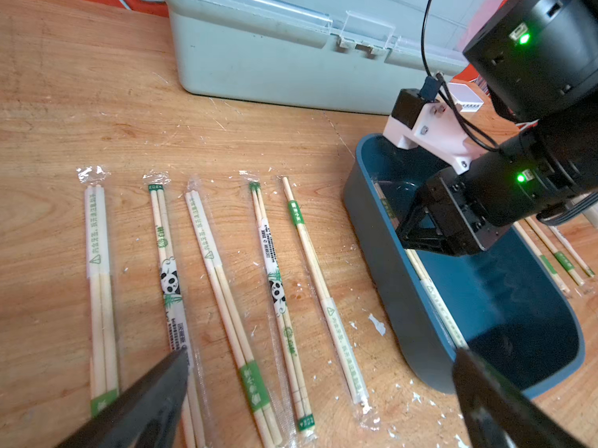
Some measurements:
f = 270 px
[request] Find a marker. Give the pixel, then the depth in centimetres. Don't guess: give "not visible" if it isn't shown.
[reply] not visible
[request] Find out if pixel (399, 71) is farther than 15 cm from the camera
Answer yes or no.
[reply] yes
